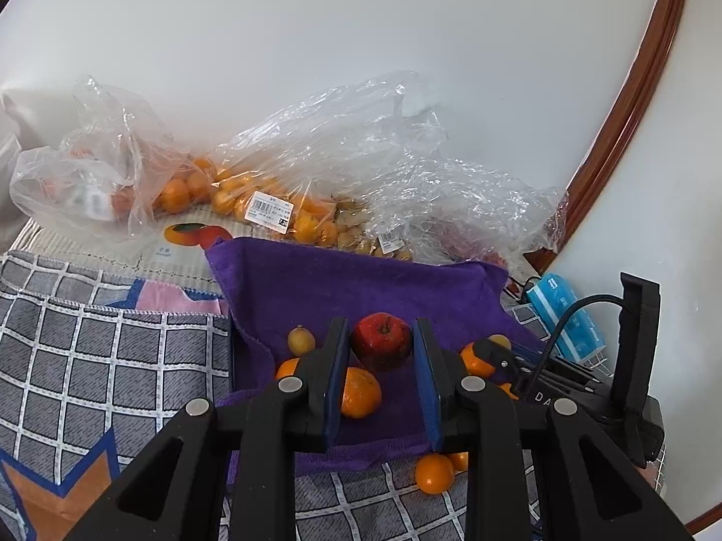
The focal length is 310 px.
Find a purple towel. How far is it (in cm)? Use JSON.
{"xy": [277, 287], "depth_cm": 28.9}
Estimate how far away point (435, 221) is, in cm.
39.6
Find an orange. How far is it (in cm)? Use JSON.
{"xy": [434, 468], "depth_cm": 18.8}
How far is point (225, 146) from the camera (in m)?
0.341
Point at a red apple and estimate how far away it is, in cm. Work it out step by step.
Pixel: (380, 336)
Edge pixels: (381, 312), (381, 371)
Size in pixels = 371 - 312 = 59 px
Real size ~ 2.3 cm
Distance = focal length * real size / size in pixels = 310 * 2.3 / 59 = 12.1 cm
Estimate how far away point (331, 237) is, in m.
0.378
